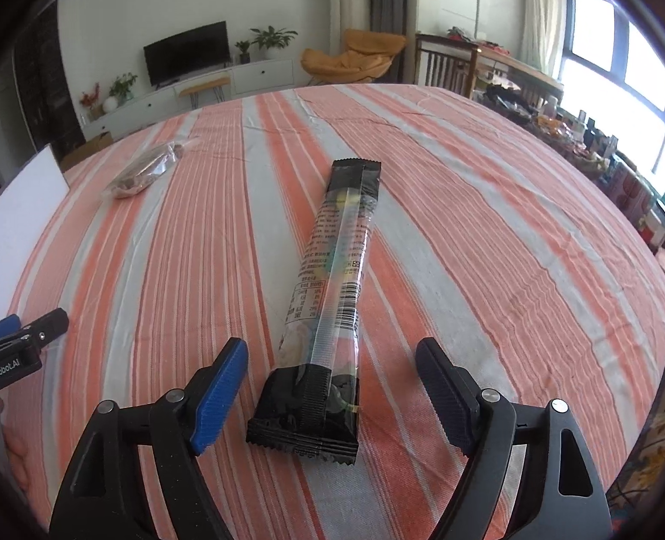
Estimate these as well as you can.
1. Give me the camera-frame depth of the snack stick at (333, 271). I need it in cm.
13.3
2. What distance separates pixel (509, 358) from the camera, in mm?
110
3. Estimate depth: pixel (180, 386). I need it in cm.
10.5
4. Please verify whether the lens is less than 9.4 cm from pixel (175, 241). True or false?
false
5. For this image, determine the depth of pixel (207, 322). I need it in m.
0.127
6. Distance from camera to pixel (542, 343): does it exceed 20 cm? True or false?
false
